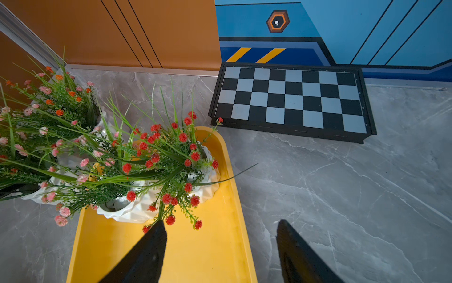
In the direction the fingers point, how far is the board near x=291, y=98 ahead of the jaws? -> 277 mm.
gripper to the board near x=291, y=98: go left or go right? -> Right.
